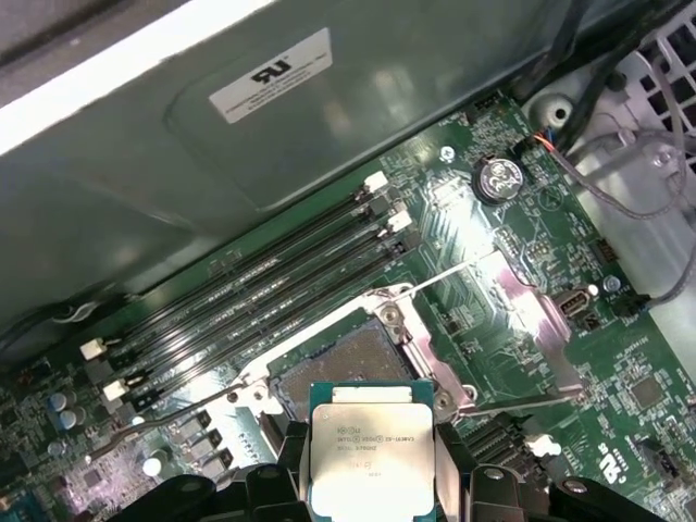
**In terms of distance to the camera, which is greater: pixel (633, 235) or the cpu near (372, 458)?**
pixel (633, 235)

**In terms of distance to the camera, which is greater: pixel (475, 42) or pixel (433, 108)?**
pixel (433, 108)

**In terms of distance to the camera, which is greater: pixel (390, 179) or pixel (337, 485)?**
pixel (390, 179)

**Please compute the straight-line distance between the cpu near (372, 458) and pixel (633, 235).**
18 centimetres

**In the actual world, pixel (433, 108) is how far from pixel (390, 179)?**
4 centimetres

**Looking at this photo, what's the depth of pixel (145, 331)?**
20 centimetres

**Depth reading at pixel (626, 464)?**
20 centimetres

